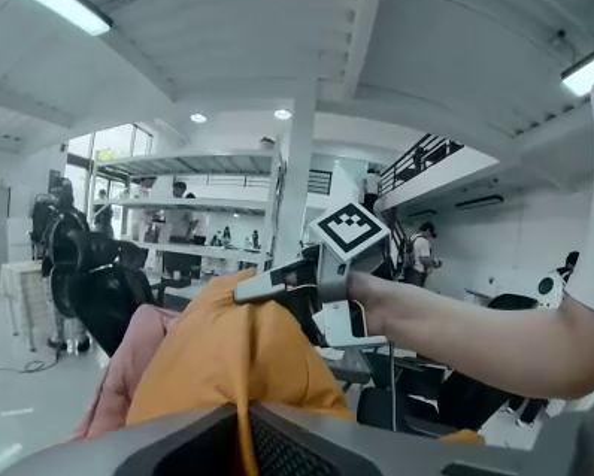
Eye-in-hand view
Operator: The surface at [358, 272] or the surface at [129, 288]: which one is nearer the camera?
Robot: the surface at [358, 272]
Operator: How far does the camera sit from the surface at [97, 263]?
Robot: about 77 cm
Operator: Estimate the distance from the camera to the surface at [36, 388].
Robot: about 67 cm
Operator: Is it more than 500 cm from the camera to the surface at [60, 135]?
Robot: no
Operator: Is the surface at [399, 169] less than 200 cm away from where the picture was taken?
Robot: no
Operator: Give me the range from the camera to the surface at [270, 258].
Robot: about 225 cm
